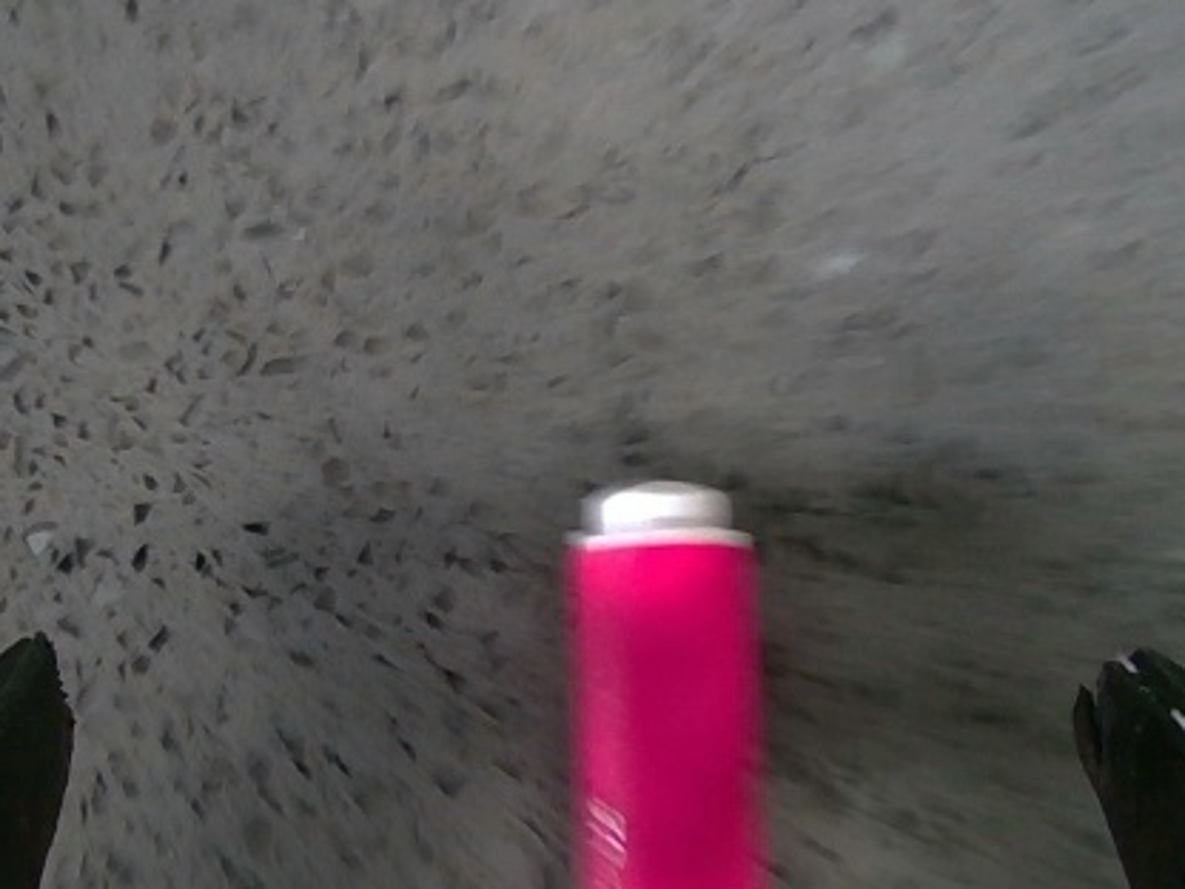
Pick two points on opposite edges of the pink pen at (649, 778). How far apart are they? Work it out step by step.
Real size ≈ 1.6 cm
Endpoints: (577, 781), (756, 774)
Size in the image = √((756 - 577)² + (781 - 774)²) = 179 px
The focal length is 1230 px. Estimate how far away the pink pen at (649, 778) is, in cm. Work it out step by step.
Distance = focal length · real size / size in the image = 1230 · 1.6 / 179 = 11.0 cm
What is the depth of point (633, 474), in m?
0.135
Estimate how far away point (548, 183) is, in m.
0.143
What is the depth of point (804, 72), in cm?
14.4
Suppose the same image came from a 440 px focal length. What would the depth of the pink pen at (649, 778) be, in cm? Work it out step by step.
Distance = focal length · real size / size in the image = 440 · 1.6 / 179 = 3.9 cm
